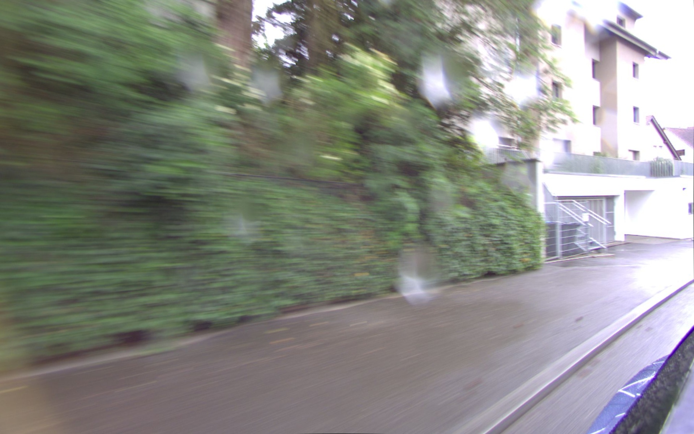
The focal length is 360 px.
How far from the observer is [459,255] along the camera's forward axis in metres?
6.99

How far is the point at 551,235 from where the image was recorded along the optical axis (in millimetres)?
10233

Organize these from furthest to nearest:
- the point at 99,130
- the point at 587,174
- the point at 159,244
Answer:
1. the point at 587,174
2. the point at 99,130
3. the point at 159,244

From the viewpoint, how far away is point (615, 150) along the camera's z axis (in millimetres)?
22342

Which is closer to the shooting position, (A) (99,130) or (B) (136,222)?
(B) (136,222)

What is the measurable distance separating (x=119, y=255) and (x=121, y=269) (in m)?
0.17

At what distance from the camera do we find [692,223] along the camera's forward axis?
20539 mm

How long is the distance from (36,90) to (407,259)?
5.83 meters

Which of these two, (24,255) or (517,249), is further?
(517,249)

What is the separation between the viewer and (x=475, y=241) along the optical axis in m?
7.21

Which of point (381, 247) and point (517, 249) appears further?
point (517, 249)

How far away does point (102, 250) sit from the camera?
3.28 meters

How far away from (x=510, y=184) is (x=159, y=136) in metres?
8.15

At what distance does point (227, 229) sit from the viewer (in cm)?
408

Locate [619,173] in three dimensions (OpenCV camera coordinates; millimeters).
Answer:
(13676, -1868, 17683)

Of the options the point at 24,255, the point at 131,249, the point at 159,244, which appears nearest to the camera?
the point at 24,255

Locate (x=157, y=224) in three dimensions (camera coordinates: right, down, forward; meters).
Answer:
(-1.85, 0.12, 3.59)

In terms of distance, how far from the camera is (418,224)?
6.35 metres

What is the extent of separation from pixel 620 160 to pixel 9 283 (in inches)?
927

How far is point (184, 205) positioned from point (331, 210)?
214cm

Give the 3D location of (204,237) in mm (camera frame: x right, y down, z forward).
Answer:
(-1465, 245, 3801)

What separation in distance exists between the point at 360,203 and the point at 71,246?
3.80 meters

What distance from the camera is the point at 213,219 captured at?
3952mm
